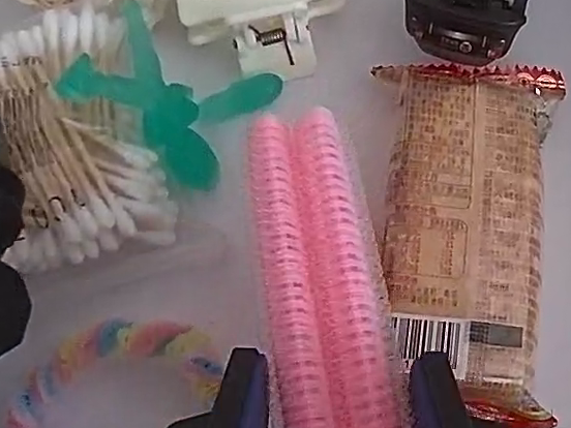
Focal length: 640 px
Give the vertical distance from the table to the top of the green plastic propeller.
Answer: 1.3 in
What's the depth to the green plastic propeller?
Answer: 6.7 in
